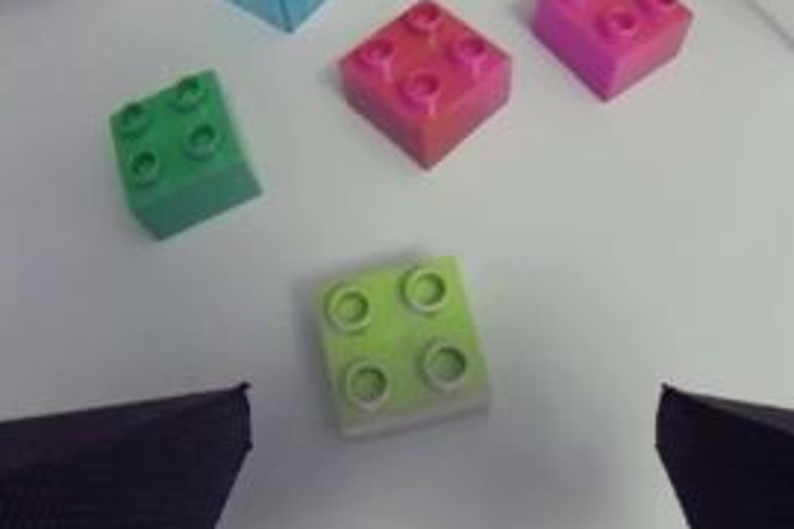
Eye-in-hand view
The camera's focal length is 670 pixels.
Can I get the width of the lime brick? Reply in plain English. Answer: About 31 mm, judging by the image.
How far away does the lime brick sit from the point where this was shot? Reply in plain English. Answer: About 134 mm from the camera.
